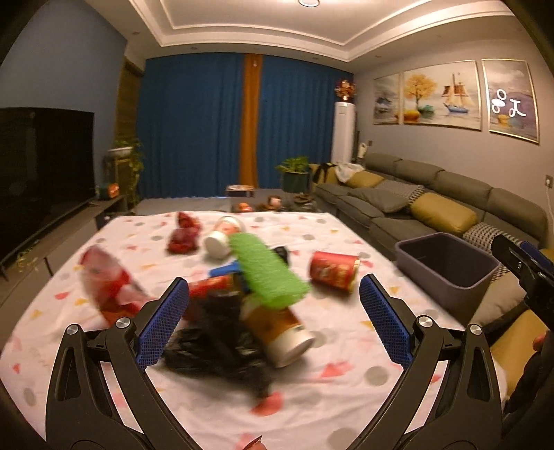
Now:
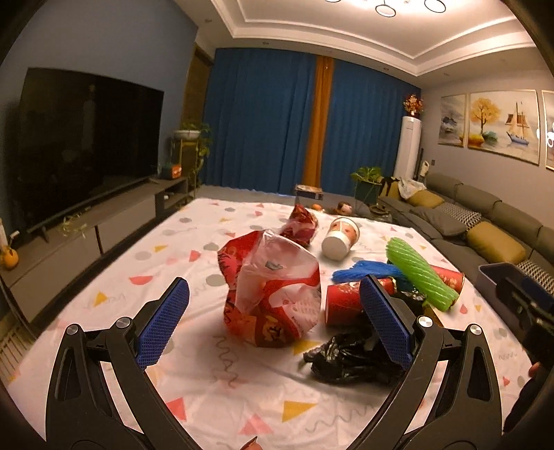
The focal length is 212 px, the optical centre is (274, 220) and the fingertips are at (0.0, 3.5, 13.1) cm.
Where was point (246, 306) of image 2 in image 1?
[100, 304]
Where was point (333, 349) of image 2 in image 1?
[174, 341]
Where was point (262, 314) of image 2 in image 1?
[118, 310]
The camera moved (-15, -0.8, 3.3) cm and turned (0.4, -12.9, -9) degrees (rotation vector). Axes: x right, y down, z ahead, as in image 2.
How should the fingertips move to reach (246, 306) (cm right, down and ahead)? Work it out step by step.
Same point in image 1: (100, 304)
Lens distortion: too large to triangulate
Depth by eye: about 17.1 cm
Right of the camera: about -2.4 cm
Down from the camera: about 7.5 cm
Offset = (right, down, depth) - fingertips = (-2.4, 7.5, 17.1) - (0.0, 3.5, 13.1) = (-2.4, 4.0, 4.0) cm
Between the fingers? no
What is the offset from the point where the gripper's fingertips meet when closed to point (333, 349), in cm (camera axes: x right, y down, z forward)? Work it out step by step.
Same point in image 1: (174, 341)
Lens distortion: too large to triangulate
Depth by eye: about 18.2 cm
Right of the camera: about 6.0 cm
Down from the camera: about 13.3 cm
Offset = (right, down, depth) - fingertips = (6.0, 13.3, 18.2) - (0.0, 3.5, 13.1) = (6.0, 9.8, 5.1) cm
Between the fingers? no
